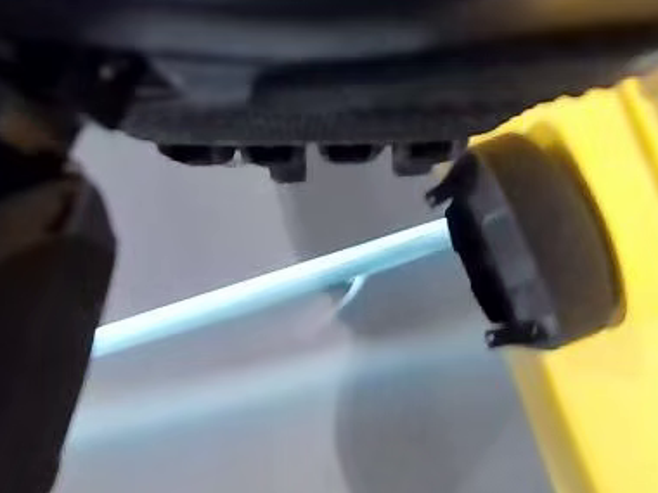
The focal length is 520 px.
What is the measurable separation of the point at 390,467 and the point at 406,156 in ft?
2.16

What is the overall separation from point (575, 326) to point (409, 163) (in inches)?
9.48

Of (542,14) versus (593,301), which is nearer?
(542,14)

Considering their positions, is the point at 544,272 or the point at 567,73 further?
the point at 544,272

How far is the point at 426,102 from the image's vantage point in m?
0.06

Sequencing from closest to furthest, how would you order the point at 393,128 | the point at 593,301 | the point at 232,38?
the point at 232,38, the point at 393,128, the point at 593,301

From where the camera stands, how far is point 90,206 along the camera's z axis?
6.1 centimetres

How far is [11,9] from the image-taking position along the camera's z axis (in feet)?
0.15

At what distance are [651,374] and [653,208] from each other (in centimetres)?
10.4

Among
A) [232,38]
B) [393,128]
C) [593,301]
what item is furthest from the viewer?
[593,301]

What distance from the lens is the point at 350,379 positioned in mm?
692

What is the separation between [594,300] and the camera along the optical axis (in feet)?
0.98

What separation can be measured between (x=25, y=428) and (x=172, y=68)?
0.157 feet

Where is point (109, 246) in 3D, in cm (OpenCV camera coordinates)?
(-2.9, 0.0, 6.8)

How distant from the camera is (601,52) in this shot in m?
0.06

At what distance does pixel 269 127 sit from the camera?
68mm

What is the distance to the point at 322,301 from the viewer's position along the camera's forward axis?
71.0 centimetres

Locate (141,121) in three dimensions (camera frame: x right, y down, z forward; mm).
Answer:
(-23, -16, 64)

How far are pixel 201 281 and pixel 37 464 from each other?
2.171 feet

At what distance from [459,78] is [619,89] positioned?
214mm

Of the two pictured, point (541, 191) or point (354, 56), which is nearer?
point (354, 56)

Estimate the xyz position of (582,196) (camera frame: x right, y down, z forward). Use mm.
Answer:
(137, -27, 309)

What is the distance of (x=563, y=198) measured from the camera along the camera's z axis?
1.018ft
